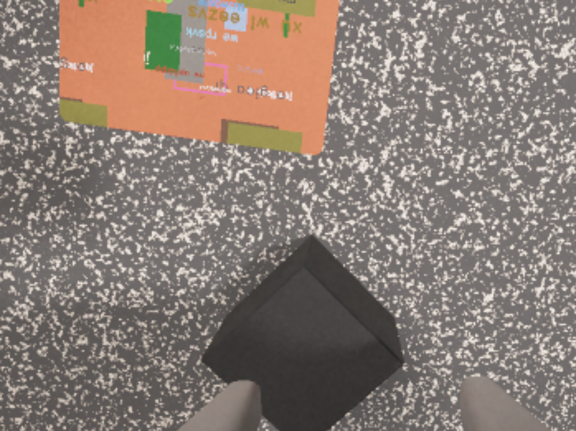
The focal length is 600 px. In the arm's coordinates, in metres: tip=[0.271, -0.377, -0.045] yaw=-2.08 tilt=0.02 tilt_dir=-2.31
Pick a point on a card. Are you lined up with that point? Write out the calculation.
Card: pixel (200, 58)
Where the gripper would land: (358, 335)
Offset right in the image: about -0.049 m
Offset up in the image: about 0.079 m
Image right, in the arm's axes = (cos(yaw), sin(yaw)) = (cos(-2.08), sin(-2.08)) = (-0.487, -0.873)
Image up, in the arm's axes = (-sin(yaw), cos(yaw)) = (0.873, -0.487)
Move = offset right * image right + offset up * image up = -0.049 * (-0.487, -0.873) + 0.079 * (0.873, -0.487) = (0.093, 0.004) m
New position = tip + move = (0.271, -0.377) + (0.093, 0.004) = (0.364, -0.373) m
Length of the move = sqrt(0.093^2 + 0.004^2) = 0.093 m
Lined up (within 0.02 m)? 0.093 >= 0.02, so no
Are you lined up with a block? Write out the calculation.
Block: pixel (307, 344)
Where the gripper would land: (358, 335)
Offset right in the image: about -0.016 m
Offset up in the image: about -0.003 m
Image right, in the arm's axes = (cos(yaw), sin(yaw)) = (cos(-2.08), sin(-2.08)) = (-0.487, -0.873)
Image up, in the arm's axes = (-sin(yaw), cos(yaw)) = (0.873, -0.487)
Move = offset right * image right + offset up * image up = -0.016 * (-0.487, -0.873) + (-0.003) * (0.873, -0.487) = (0.005, 0.015) m
New position = tip + move = (0.271, -0.377) + (0.005, 0.015) = (0.276, -0.362) m
Length of the move = sqrt(0.005^2 + 0.015^2) = 0.016 m
Lined up (within 0.02 m)? 0.016 < 0.02, so yes
